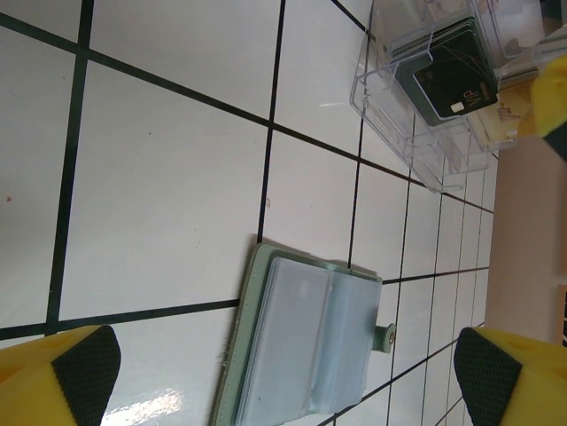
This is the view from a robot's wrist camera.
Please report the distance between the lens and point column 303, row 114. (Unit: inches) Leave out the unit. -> 8.7
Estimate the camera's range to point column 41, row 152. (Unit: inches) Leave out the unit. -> 4.7
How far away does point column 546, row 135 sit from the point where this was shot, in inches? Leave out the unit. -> 9.6
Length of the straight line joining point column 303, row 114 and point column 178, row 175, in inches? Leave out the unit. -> 3.8
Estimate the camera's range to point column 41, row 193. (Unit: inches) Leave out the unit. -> 4.7
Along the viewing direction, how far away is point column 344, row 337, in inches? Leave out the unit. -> 9.8
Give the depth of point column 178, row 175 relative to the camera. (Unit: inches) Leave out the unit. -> 6.2
